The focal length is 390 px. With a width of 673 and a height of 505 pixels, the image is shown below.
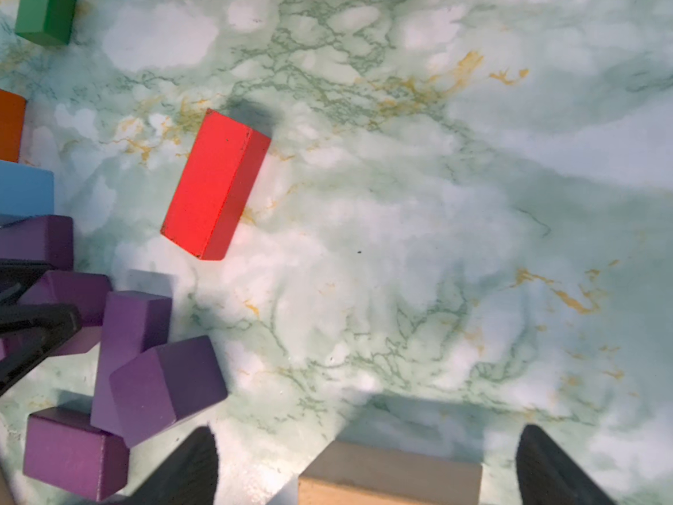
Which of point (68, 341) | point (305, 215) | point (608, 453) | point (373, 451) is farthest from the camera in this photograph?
point (68, 341)

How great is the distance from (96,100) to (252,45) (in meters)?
0.107

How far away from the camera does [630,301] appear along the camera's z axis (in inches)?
4.92

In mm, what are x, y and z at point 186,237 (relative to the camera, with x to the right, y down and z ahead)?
(-67, -7, 178)

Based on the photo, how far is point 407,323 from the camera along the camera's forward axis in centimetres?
15.3

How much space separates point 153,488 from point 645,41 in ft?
0.616

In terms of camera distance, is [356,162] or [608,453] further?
[356,162]

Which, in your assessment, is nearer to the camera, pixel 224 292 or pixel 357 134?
pixel 357 134

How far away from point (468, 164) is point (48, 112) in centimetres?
25.5

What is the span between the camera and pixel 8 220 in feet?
0.746

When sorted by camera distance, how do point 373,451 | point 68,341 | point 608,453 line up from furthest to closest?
point 68,341, point 373,451, point 608,453

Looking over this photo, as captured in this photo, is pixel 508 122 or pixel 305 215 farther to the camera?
pixel 305 215

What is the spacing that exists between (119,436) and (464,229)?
188 millimetres

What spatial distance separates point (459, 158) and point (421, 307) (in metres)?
0.057

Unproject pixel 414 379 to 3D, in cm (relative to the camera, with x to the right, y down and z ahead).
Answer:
(3.1, 4.6, 15.1)

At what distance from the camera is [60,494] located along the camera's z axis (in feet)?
0.728

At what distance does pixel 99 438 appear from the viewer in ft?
0.636

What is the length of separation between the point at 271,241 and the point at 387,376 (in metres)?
0.075

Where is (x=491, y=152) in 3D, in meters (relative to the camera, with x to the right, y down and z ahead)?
(0.060, -0.036, 0.143)

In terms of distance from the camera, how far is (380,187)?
0.159 metres

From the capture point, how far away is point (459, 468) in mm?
139

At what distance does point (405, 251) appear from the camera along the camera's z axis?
15.4 centimetres

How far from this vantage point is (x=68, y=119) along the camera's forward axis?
0.774 ft
